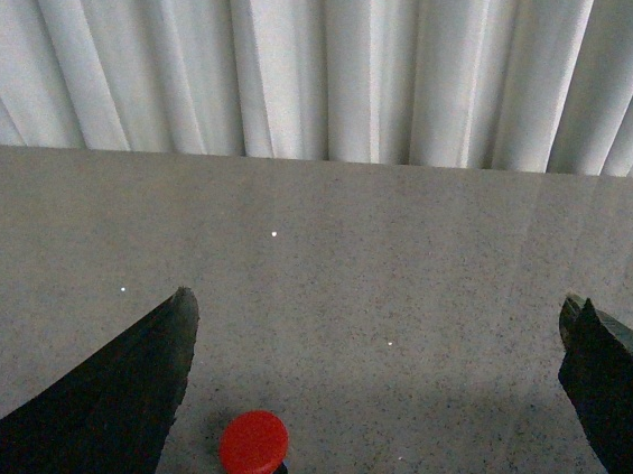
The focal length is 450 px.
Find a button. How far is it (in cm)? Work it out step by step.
Pixel: (254, 444)
Opposite edges: (220, 442), (288, 442)
Apparent size = 288 - 220 = 68 px
True size ≈ 3.8 cm
Distance = focal length · true size / apparent size = 450 · 3.8 / 68 = 25.1 cm
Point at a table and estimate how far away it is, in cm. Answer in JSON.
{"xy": [425, 273], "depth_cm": 47.7}
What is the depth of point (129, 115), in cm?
69.7
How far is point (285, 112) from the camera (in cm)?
66.0
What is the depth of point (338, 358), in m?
0.382
